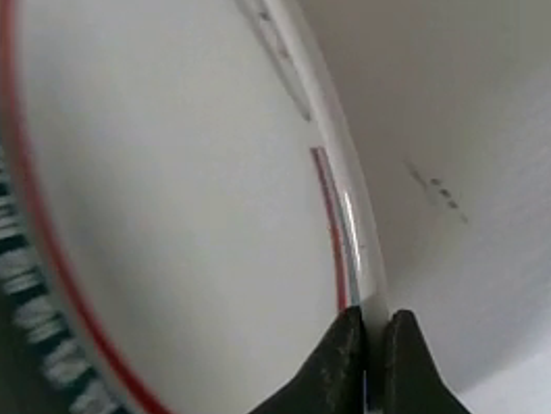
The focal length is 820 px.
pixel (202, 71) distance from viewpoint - 22 centimeters
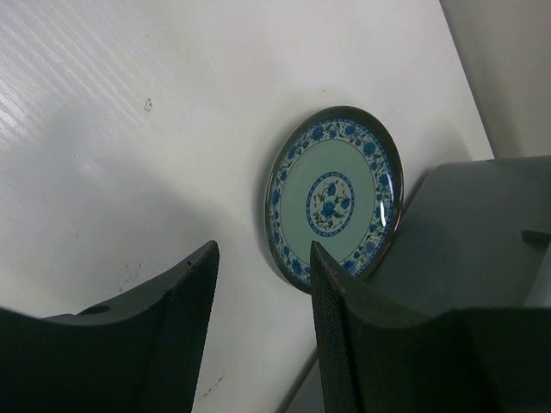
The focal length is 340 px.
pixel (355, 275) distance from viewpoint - 30 centimeters
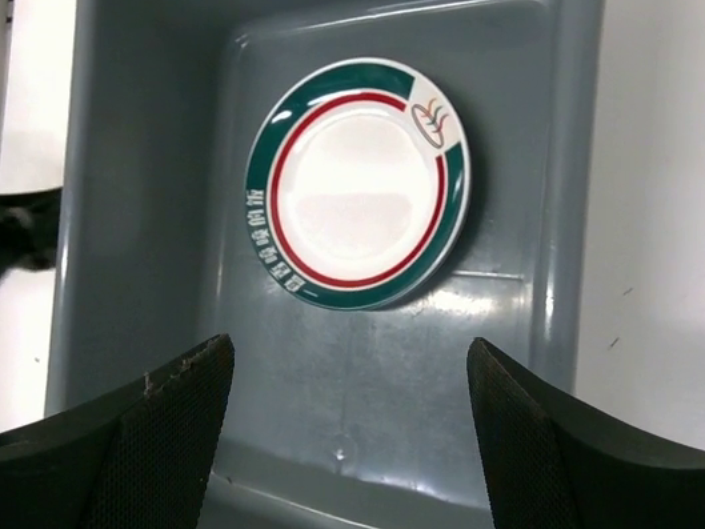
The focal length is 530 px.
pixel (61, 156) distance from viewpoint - 64 centimeters
